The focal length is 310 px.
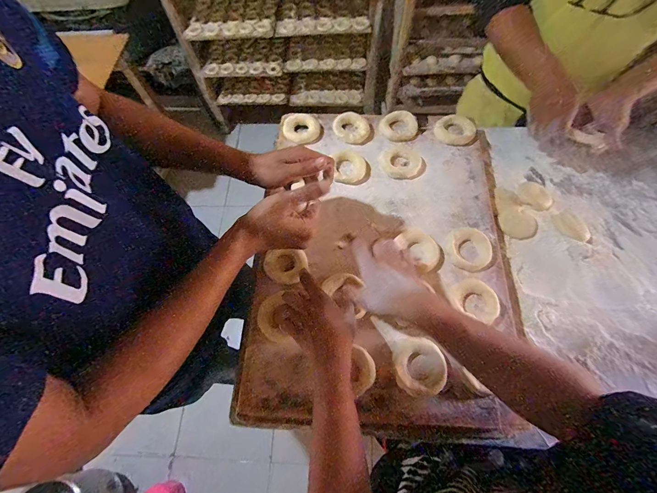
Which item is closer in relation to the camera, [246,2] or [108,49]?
[108,49]

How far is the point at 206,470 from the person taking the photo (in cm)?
124.6

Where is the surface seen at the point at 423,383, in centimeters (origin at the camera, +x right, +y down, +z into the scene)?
(14.2, 20.4, 46.1)

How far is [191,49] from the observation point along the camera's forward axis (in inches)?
58.49

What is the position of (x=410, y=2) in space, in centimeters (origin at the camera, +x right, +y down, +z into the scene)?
(32.8, -97.9, 123.9)

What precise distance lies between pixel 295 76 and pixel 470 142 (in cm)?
133.4

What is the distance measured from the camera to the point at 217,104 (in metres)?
1.752

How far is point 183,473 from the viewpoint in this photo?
48.03 inches

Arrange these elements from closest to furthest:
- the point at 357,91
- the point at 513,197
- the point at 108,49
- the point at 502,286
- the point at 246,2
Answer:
the point at 502,286 < the point at 513,197 < the point at 108,49 < the point at 246,2 < the point at 357,91

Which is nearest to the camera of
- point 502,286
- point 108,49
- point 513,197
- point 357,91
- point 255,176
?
point 255,176

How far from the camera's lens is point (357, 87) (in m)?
1.656

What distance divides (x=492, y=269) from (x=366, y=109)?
4.730 feet

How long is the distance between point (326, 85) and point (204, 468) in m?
1.886

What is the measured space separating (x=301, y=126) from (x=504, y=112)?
52.8 centimetres

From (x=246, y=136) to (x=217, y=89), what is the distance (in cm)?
33.1

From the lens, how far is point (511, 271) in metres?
0.562

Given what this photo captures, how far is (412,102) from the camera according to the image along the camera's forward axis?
5.382 ft

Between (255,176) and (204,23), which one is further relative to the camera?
(204,23)

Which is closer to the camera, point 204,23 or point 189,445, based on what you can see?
point 189,445

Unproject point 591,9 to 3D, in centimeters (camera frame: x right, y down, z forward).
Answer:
(50.3, -45.3, 59.1)

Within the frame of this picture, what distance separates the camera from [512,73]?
0.704 meters

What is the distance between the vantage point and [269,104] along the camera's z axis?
5.879 feet

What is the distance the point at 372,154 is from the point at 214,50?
1345 mm
